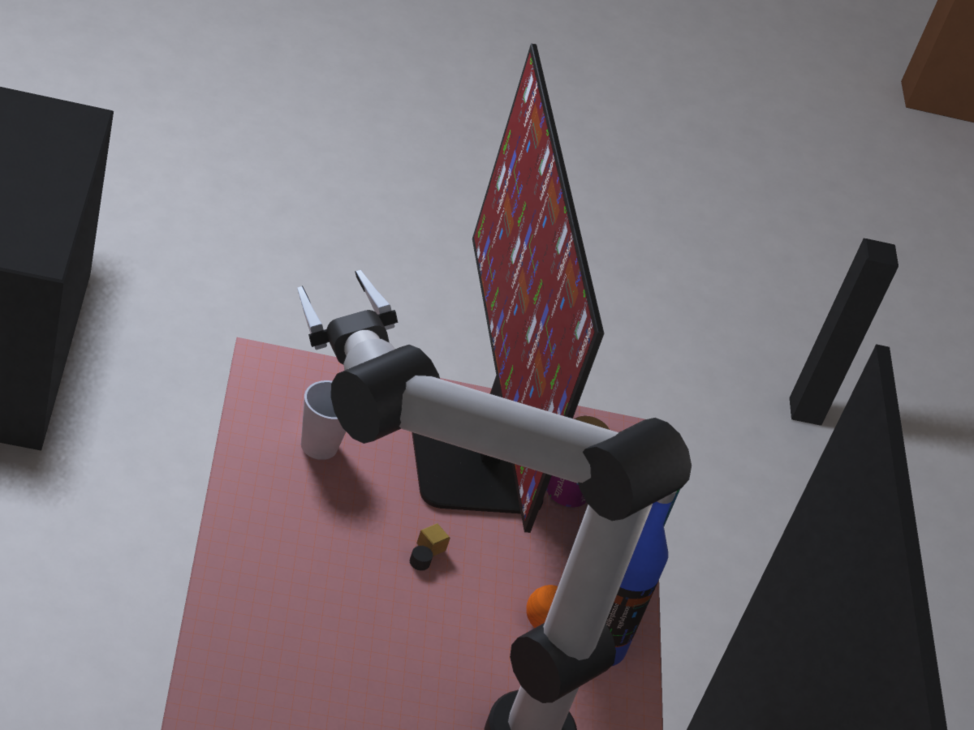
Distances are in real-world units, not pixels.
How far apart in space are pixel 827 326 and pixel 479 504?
1709mm

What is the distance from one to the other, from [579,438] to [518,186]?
0.623 meters

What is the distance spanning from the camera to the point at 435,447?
112.94 inches

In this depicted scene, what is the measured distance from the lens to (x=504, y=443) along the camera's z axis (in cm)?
224.5

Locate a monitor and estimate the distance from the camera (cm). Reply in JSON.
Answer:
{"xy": [523, 307], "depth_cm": 268.5}

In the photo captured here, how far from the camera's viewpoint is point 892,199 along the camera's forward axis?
16.907ft

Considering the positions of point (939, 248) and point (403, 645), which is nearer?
point (403, 645)

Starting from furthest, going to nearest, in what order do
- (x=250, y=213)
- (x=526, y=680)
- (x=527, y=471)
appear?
1. (x=250, y=213)
2. (x=527, y=471)
3. (x=526, y=680)

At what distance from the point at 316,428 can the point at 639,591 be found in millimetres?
493

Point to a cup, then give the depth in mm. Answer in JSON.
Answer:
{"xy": [320, 422], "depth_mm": 2758}

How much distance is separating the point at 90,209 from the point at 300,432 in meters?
1.236

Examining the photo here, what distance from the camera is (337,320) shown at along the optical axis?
2.420 m

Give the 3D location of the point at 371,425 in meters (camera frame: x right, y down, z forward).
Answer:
(-0.124, 0.065, 2.270)

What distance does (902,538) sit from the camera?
8.723 ft

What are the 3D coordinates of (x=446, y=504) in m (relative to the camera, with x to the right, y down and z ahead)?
(-0.054, 0.185, 2.797)

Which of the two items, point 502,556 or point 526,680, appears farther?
point 502,556

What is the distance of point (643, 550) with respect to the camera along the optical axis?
8.317ft

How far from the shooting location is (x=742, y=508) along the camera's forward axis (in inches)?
166.96

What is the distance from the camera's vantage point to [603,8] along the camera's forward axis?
5.472 m
